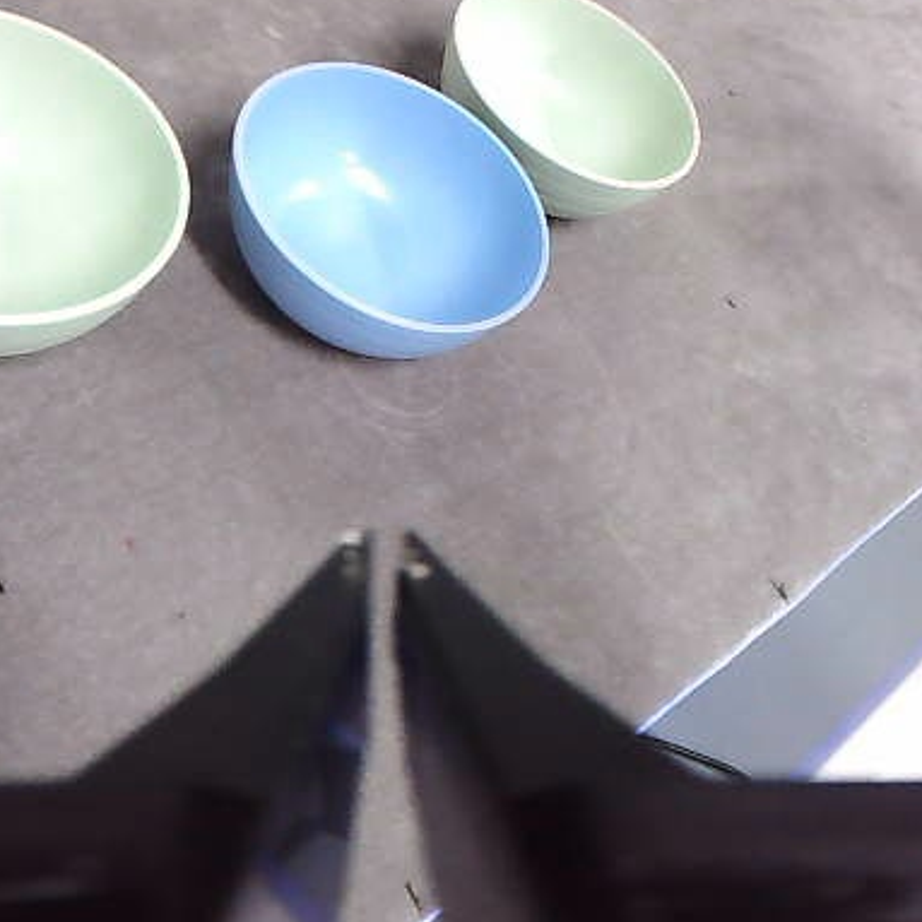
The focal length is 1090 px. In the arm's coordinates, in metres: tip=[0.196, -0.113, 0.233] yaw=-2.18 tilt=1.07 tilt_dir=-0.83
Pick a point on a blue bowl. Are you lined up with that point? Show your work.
Blue bowl: pixel (391, 205)
Going straight down, the gripper lands: below the picture
Offset right in the picture ≈ 0.088 m
Offset up in the picture ≈ 0.299 m
Picture right, in the arm's axes = (cos(yaw), sin(yaw)) = (cos(-2.18), sin(-2.18)) = (-0.572, -0.820)
Picture up, in the arm's axes = (-sin(yaw), cos(yaw)) = (0.820, -0.572)
Move = offset right × picture right + offset up × picture up = 0.088 × (-0.572, -0.820) + 0.299 × (0.820, -0.572) = (0.195, -0.243) m
New position = tip + move = (0.196, -0.113) + (0.195, -0.243) = (0.391, -0.356) m
Distance to move = √(0.195² + (-0.243)²) = 0.312 m
Lined up (within 0.02 m)? 0.312 ≥ 0.02, so no
